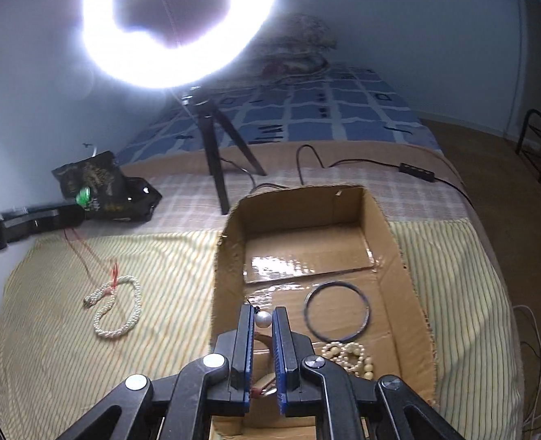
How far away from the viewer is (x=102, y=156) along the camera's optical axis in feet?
1.073

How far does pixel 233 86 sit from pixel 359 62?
0.817 meters

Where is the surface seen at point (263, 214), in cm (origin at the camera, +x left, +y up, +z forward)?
(0.8, 0.7, 31.8)

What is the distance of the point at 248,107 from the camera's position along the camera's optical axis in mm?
802

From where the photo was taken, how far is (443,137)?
3.926ft

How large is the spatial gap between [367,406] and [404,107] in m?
0.894

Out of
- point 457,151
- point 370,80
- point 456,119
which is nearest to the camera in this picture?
point 370,80

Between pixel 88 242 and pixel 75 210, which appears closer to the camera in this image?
pixel 75 210

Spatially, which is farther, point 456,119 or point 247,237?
point 456,119

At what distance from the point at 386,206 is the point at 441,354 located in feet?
0.738

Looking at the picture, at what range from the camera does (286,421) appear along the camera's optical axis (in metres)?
0.169

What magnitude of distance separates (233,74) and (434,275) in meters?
1.054

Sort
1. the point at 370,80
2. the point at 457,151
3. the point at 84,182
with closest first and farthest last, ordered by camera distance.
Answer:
the point at 84,182 → the point at 370,80 → the point at 457,151

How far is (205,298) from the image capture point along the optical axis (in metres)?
0.280

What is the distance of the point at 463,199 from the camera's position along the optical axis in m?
0.339

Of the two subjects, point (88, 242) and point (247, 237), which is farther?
point (88, 242)

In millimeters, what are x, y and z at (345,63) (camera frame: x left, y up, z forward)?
(-453, 953, 1249)

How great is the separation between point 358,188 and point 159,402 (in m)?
0.290

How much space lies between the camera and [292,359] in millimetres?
78

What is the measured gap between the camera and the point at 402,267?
20.7cm

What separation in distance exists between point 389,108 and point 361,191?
596 millimetres

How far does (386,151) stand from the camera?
0.461 meters

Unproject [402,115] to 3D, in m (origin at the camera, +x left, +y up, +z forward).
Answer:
(-0.407, 0.332, 0.649)
